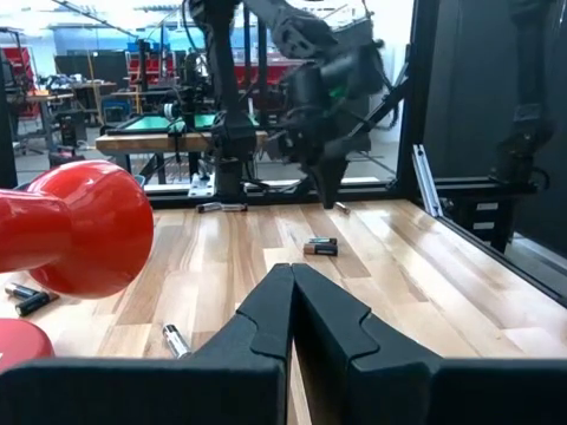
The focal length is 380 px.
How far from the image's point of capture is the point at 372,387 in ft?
0.17

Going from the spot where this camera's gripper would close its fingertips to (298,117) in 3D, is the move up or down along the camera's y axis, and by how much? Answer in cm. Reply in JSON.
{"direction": "up", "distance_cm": 15.1}

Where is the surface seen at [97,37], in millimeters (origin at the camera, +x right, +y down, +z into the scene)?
(-1940, -1828, 3858)

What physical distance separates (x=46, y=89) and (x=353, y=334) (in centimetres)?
470.6

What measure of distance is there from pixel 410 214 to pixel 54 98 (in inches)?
164.40

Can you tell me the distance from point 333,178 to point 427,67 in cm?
28.6

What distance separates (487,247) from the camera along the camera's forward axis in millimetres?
585

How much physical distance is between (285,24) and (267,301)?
0.53 m

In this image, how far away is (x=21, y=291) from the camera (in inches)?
17.25

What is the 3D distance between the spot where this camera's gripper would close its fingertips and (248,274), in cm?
40.2

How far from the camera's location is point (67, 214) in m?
0.28

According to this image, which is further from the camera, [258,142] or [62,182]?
[258,142]

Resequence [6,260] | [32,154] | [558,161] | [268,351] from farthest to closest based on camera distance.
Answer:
[32,154], [558,161], [6,260], [268,351]

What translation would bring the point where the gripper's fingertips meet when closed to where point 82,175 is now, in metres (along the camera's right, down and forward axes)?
(-0.171, -0.051, 0.197)

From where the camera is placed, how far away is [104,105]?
3898 mm

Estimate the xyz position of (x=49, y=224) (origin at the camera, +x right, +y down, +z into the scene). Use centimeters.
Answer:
(-16.3, 0.9, 25.5)

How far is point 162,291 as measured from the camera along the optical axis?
18.19 inches

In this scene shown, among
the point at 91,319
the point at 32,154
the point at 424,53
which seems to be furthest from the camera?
the point at 32,154

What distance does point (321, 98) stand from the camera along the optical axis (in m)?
0.53

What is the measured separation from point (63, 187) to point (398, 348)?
307 millimetres

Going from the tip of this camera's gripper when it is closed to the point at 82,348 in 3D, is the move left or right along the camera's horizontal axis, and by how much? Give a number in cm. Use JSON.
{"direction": "left", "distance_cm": 20.0}

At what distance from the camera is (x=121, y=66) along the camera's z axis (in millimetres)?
3974

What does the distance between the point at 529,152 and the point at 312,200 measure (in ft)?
1.39

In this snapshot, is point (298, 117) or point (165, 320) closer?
point (165, 320)

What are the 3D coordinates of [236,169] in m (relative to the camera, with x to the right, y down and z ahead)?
(-0.093, -0.084, 0.747)

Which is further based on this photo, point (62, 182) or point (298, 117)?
point (298, 117)

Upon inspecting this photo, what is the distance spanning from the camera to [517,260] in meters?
0.56
